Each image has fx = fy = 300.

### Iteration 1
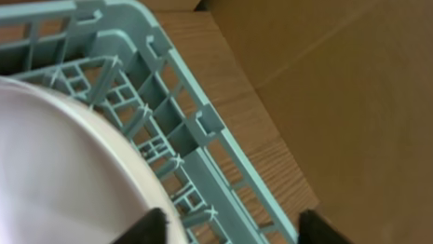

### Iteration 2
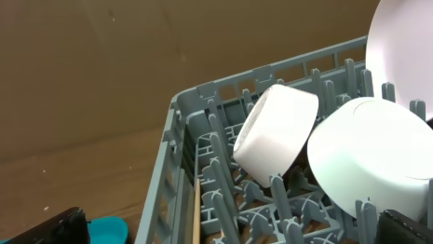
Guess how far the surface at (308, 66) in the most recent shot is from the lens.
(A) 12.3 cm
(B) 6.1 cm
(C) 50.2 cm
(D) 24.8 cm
C

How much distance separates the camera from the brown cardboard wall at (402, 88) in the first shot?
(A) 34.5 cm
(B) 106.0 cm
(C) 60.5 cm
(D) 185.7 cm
A

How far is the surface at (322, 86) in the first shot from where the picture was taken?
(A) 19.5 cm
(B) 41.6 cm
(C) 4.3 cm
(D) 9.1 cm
B

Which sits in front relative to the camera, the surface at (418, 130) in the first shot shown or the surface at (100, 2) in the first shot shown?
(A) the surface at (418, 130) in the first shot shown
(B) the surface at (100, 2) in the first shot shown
B

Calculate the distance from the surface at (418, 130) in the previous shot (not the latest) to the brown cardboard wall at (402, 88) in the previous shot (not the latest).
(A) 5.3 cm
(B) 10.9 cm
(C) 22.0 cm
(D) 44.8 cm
A

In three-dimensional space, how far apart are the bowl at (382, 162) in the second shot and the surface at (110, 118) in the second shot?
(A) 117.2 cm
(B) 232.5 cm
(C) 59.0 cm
C

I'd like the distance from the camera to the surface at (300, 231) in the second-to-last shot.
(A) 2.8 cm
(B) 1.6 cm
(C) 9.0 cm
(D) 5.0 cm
C

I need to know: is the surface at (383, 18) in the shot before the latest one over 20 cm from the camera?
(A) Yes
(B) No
A

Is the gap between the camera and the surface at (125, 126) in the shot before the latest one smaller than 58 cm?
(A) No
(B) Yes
B

